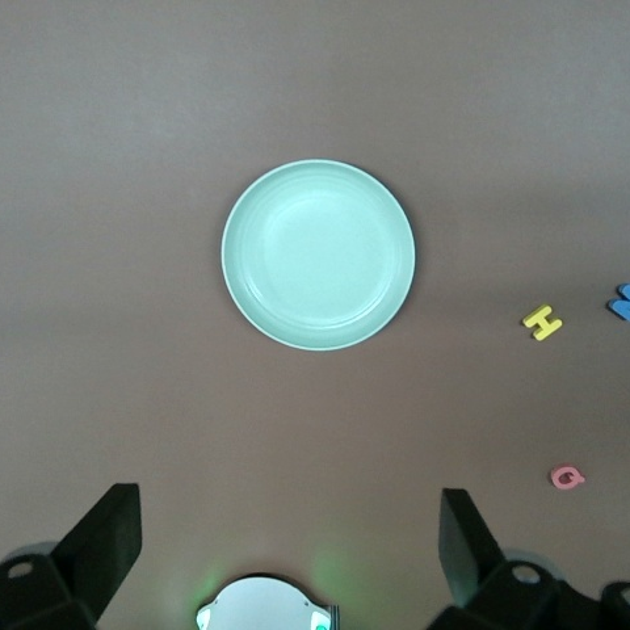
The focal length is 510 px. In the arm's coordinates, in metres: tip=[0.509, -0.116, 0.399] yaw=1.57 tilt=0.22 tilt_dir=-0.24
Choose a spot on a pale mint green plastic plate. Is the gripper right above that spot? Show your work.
Pale mint green plastic plate: at (318, 239)
Going straight down, the gripper lands at: (332, 268)
Offset right in the image ≈ -0.015 m
Offset up in the image ≈ 0.031 m
Image right, in the arm's axes = (cos(yaw), sin(yaw)) = (cos(1.57), sin(1.57)) = (0.001, 1.000)
Image up, in the arm's axes = (-sin(yaw), cos(yaw)) = (-1.000, 0.001)
Move = offset right × image right + offset up × image up = -0.015 × (0.001, 1.000) + 0.031 × (-1.000, 0.001) = (-0.031, -0.015) m
New position = tip + move = (0.509, -0.116) + (-0.031, -0.015) = (0.478, -0.131) m
Distance to move = √((-0.031)² + (-0.015)²) = 0.034 m
Lined up (within 0.02 m)? 0.034 ≥ 0.02, so no
